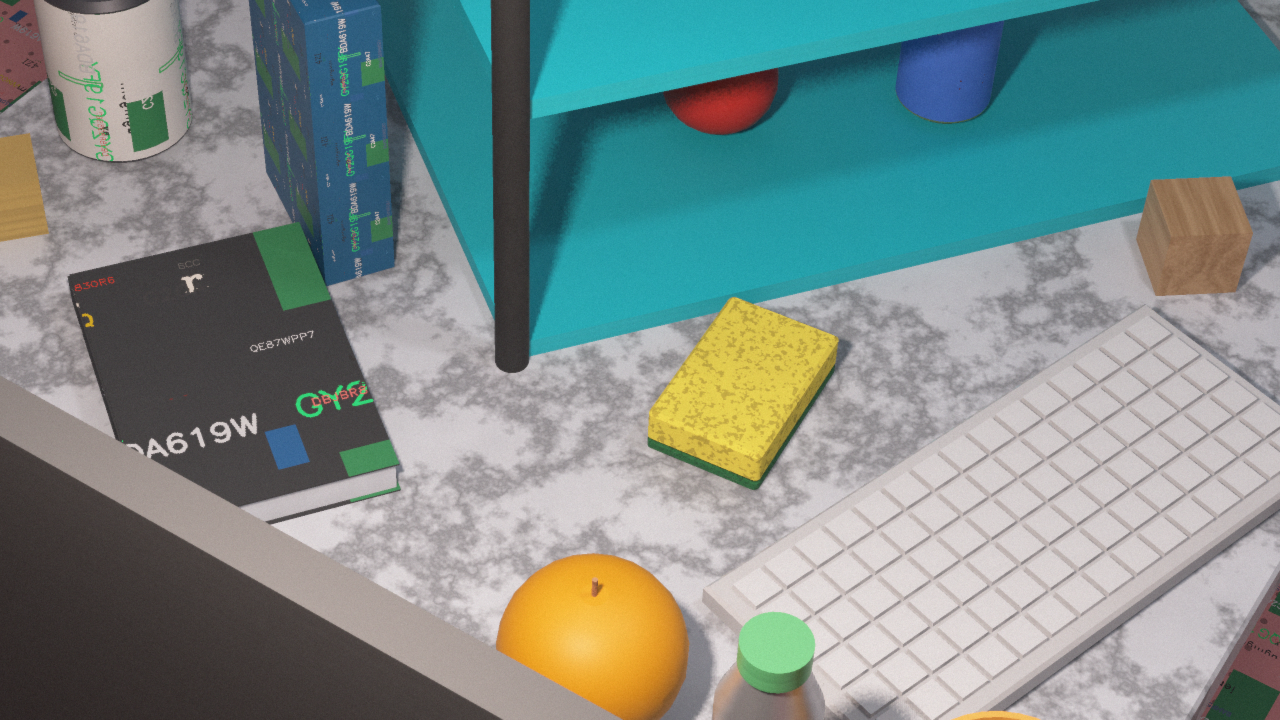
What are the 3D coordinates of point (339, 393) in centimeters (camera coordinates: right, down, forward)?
(-14.6, 1.6, 119.4)

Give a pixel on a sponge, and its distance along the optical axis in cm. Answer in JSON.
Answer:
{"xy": [742, 393], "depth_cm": 119.5}

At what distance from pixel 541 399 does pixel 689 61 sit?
0.629 ft

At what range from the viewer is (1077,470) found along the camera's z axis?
1.180 m

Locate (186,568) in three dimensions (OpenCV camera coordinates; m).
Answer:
(-0.145, 0.067, 0.786)

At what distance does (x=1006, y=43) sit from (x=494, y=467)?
42.7cm

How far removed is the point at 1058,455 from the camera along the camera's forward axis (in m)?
1.190

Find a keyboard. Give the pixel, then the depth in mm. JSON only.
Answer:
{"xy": [1022, 529], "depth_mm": 1153}

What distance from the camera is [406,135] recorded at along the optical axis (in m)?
1.355

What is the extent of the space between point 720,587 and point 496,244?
197 mm

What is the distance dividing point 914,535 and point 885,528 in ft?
0.046

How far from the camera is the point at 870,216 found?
1306mm

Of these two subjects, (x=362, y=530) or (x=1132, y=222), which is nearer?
(x=362, y=530)

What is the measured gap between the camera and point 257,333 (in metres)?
1.220

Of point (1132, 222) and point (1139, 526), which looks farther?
point (1132, 222)

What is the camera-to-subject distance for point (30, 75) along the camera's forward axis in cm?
269.4

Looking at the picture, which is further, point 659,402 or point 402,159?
point 402,159

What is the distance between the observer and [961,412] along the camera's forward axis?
48.29 inches

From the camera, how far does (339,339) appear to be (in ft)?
4.000
